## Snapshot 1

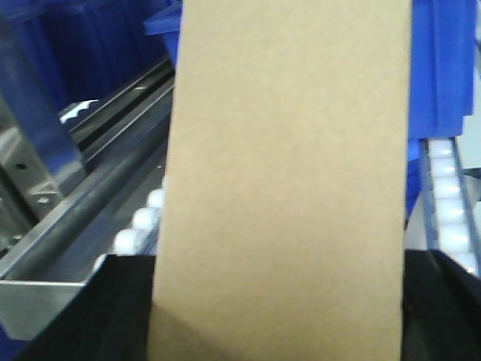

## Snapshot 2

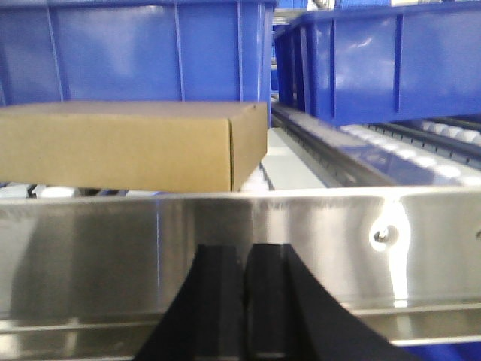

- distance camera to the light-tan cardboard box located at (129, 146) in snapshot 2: 277 millimeters
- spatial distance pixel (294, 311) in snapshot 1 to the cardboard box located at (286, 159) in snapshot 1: 28 millimeters
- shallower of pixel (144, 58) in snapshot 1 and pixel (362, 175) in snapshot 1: Pixel (362, 175) in snapshot 1
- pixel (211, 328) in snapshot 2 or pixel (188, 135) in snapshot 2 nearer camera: Pixel (211, 328) in snapshot 2
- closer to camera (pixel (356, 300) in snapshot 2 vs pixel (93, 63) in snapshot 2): Pixel (356, 300) in snapshot 2
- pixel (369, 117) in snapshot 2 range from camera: 584 millimeters
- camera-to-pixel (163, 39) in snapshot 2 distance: 428 millimeters
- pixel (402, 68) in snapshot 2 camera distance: 556 millimeters
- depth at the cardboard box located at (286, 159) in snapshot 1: 86 millimeters
